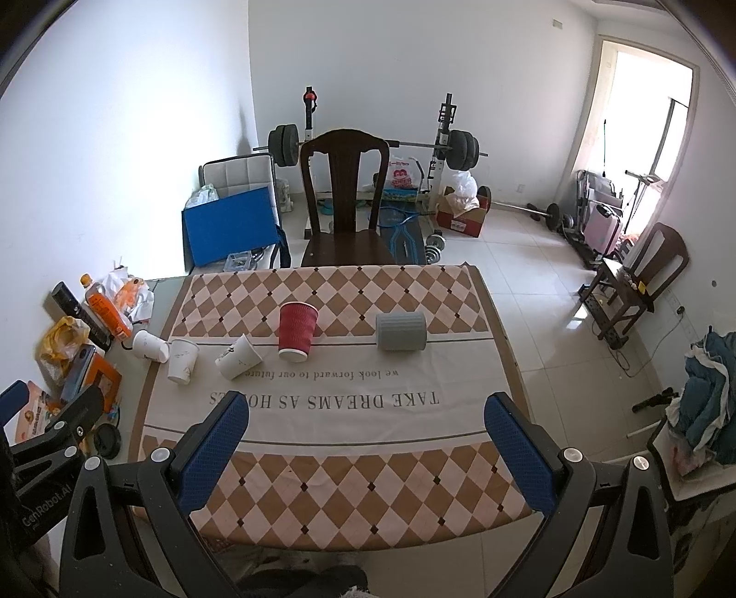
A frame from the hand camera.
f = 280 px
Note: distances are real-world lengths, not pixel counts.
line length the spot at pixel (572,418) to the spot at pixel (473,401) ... 118 centimeters
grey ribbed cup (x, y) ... (401,332)
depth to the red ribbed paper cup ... 58 centimeters
